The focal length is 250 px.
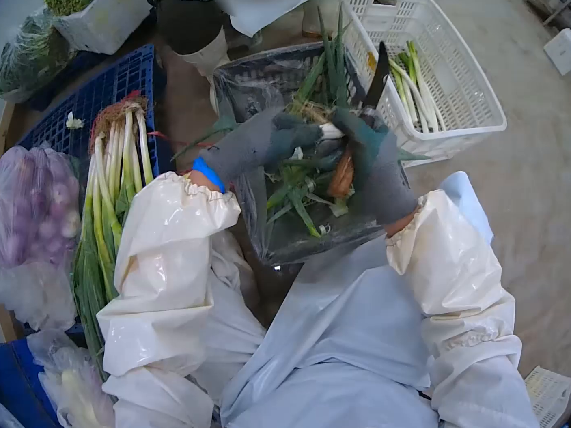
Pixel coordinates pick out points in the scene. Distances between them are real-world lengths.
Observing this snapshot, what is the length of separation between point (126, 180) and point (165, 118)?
0.373 meters

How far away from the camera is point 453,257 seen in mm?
237

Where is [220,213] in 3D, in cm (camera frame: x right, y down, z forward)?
(-6.7, 0.0, 25.1)

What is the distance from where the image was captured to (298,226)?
61.9cm

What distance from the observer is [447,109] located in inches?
28.94

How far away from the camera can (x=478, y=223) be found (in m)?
0.290

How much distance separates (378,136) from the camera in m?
0.270

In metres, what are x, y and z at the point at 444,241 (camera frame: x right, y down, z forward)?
(0.176, 0.031, 0.235)

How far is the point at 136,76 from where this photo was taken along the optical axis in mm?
686

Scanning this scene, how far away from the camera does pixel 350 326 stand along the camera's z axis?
362 millimetres

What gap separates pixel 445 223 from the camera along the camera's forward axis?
239 millimetres

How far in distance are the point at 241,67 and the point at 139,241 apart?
1.652 feet

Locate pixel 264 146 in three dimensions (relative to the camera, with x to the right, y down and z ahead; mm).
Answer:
(-24, -75, 271)

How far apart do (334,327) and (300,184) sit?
0.415m

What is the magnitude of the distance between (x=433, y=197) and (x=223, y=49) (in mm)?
696

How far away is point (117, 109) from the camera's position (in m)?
0.592
